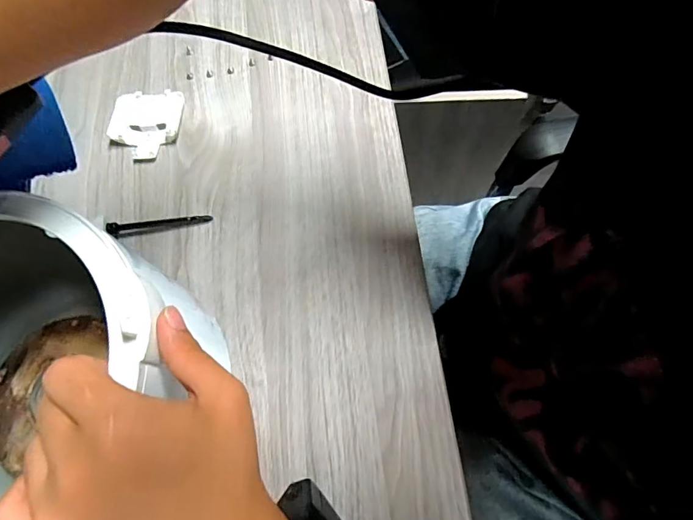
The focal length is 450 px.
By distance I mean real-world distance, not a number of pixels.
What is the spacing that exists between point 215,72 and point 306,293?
10.99 inches

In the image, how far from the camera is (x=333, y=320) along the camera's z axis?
0.39 meters

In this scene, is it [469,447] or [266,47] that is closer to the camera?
[266,47]

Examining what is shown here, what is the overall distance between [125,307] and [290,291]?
0.621ft

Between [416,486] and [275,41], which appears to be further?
[275,41]

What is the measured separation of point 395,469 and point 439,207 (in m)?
0.39

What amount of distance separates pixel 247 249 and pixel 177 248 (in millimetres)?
70

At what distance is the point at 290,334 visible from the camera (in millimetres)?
387

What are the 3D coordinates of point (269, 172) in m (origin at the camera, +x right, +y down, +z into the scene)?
(-0.078, -0.088, 0.450)

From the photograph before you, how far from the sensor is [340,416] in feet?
1.20

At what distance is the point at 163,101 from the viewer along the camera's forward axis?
480mm

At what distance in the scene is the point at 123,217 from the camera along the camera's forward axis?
1.422 ft

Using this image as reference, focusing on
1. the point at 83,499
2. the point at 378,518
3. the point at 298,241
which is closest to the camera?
the point at 83,499

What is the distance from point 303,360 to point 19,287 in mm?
217

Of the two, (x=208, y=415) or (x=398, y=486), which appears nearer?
(x=208, y=415)

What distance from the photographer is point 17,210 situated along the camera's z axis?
25.1 cm

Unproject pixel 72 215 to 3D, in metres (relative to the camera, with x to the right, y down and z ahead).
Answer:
(-0.153, -0.025, 0.248)

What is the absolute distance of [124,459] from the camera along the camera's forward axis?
172 millimetres

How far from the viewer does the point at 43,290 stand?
32.9cm

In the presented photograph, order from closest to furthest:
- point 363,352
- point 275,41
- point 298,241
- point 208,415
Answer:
point 208,415, point 363,352, point 298,241, point 275,41

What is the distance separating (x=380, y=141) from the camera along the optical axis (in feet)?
1.48

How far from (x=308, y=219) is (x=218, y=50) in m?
0.23

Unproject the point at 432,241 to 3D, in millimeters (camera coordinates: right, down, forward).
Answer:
(109, -23, 566)
